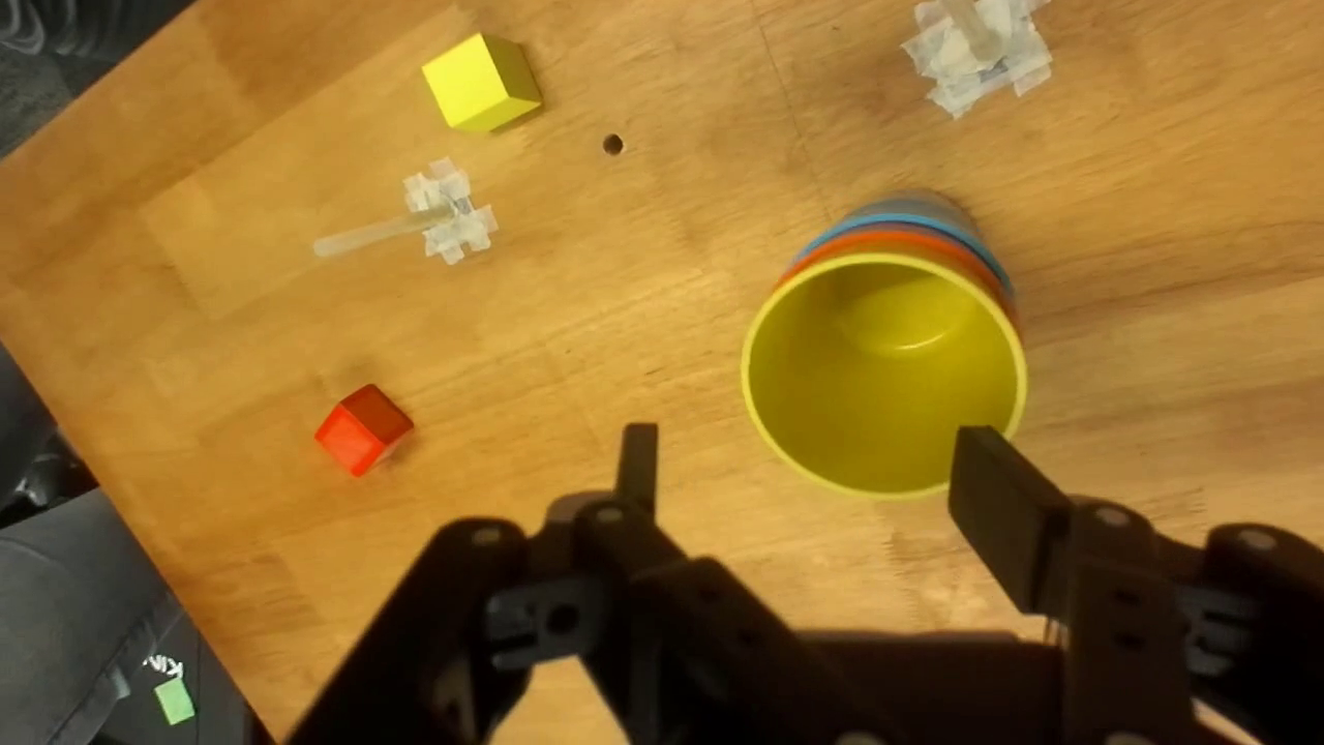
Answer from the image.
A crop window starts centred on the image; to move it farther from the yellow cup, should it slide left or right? left
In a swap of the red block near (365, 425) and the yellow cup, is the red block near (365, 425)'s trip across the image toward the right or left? right
